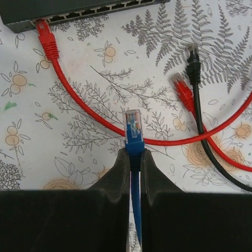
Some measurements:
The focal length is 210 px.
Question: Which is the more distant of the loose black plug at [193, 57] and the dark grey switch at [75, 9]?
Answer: The loose black plug

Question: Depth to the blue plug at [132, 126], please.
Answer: ~0.13 m

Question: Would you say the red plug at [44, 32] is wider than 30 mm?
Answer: Nope

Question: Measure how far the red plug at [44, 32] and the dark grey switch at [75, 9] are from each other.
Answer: ~0.04 m

